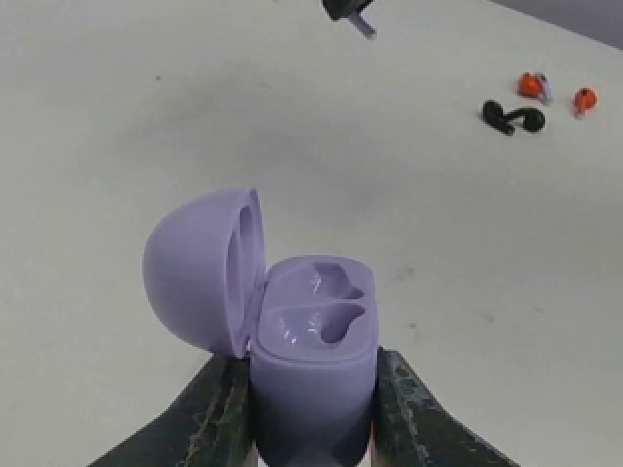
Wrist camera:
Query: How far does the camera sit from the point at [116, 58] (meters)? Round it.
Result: 0.57
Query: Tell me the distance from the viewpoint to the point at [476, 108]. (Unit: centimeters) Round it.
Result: 58
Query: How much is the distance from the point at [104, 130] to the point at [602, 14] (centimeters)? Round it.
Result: 49
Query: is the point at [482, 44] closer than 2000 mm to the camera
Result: Yes.
